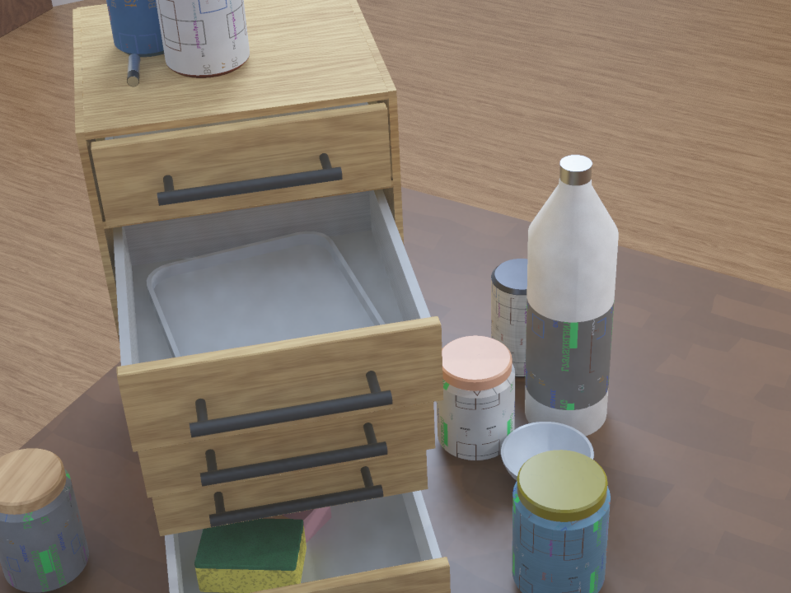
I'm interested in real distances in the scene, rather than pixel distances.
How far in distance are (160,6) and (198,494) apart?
422 millimetres

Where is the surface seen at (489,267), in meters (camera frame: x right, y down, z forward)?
(0.118, -0.037, 1.677)

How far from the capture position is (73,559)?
1269 mm

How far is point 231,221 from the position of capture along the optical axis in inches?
48.35

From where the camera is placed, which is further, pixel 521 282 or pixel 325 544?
pixel 521 282

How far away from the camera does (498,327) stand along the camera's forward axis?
1.471 meters

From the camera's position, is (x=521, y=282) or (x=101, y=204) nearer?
(x=101, y=204)

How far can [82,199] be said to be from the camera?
340.4 centimetres

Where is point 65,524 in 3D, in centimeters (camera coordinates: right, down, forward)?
(-30.6, 21.1, 124.3)

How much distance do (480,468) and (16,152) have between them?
2553mm

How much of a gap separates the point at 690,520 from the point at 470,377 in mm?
257

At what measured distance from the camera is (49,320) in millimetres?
2993

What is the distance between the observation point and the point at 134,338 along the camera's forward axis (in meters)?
1.108

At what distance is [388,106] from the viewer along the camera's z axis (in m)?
1.135

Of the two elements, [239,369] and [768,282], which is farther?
[768,282]

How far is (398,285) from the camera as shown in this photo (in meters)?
1.144

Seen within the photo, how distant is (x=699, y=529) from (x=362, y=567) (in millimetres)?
331
